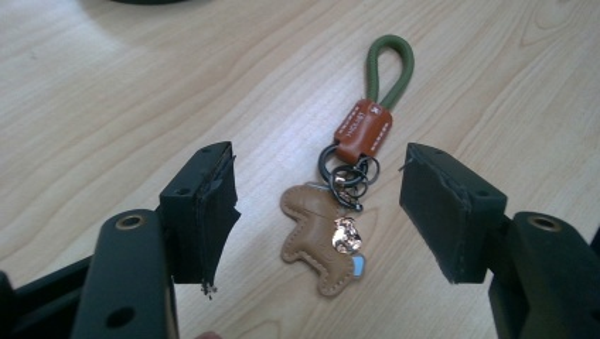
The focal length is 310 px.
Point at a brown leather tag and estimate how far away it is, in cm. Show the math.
Pixel: (365, 126)
Endpoints: (343, 122), (380, 144)
Apparent size = sqrt((380 - 343)**2 + (144 - 122)**2) = 43 px
True size ~ 2.4 cm
Depth = focal length * true size / apparent size = 310 * 2.4 / 43 = 17.3 cm
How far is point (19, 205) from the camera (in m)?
0.153
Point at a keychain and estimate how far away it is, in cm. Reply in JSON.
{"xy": [323, 242], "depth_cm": 15.4}
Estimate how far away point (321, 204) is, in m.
0.162
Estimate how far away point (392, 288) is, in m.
0.155
